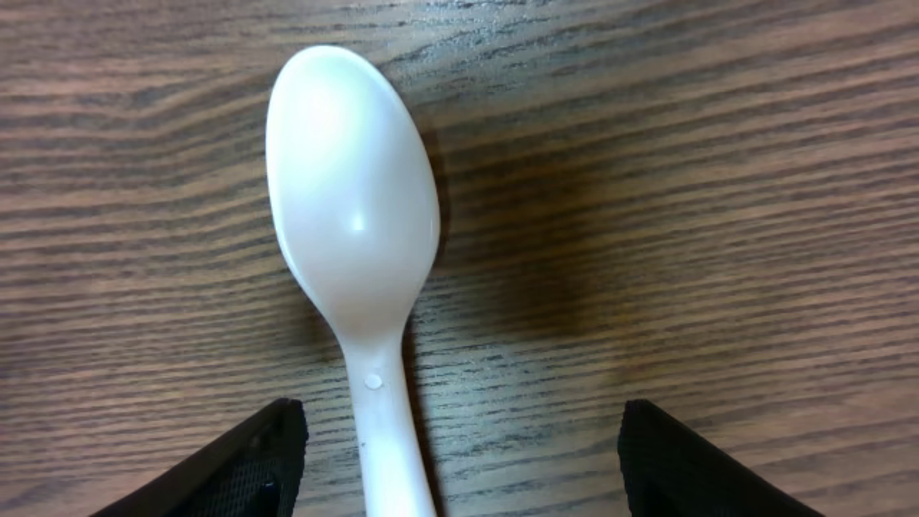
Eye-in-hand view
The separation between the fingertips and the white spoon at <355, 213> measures 1.9 in.
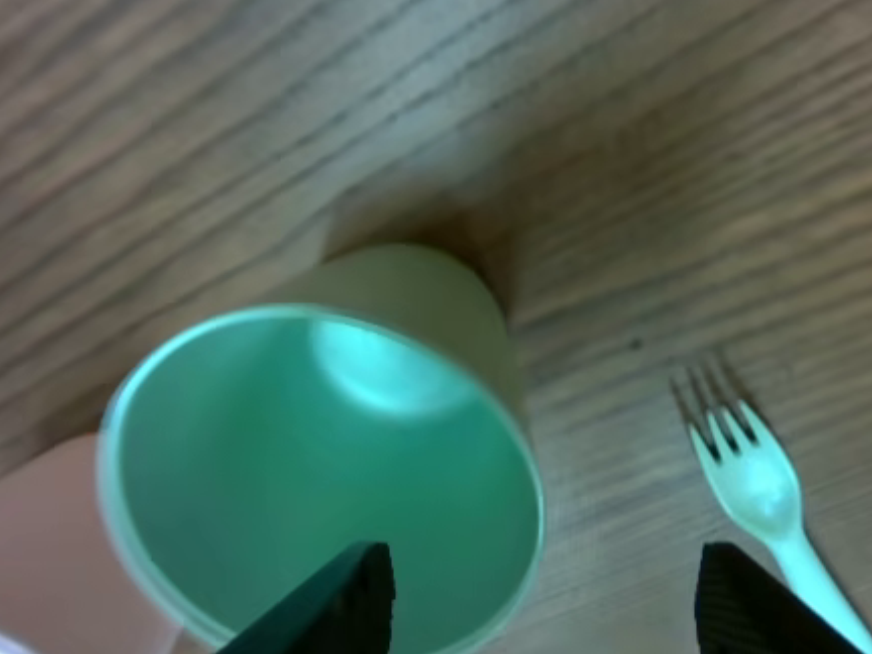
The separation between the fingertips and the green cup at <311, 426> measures 3.9 in.
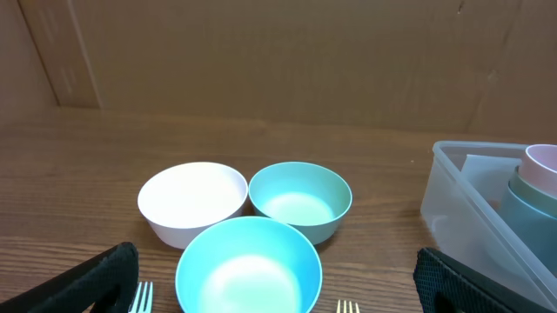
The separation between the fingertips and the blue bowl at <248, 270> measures 7.9 in.
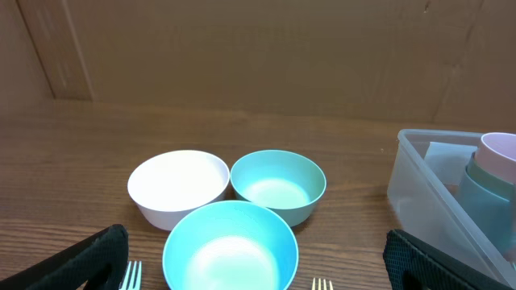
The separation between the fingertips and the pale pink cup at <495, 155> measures 10.7 in.
